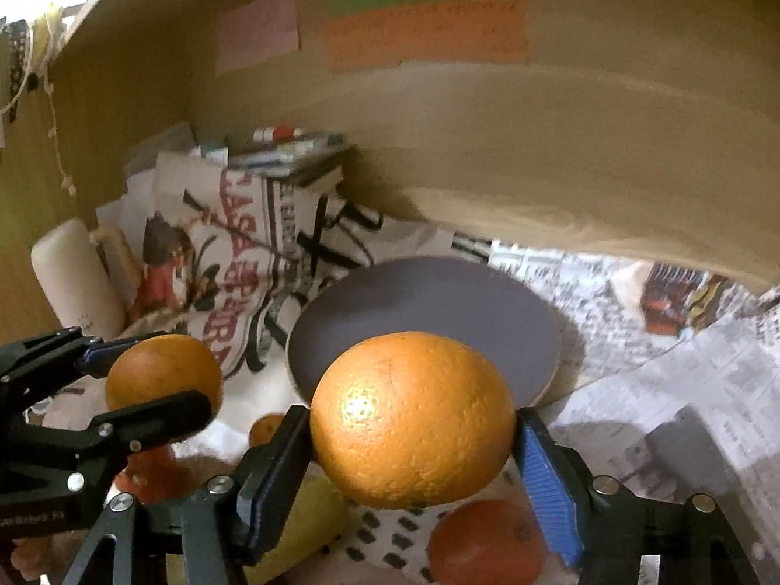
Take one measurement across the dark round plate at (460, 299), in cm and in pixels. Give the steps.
Actual size ≈ 19.7 cm
Edge pixels: (293, 326), (561, 335)
Size in the image = √((561 - 293)² + (335 - 326)²) = 268 px
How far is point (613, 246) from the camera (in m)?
0.310
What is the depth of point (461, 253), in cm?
36.4
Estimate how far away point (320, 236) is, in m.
0.324
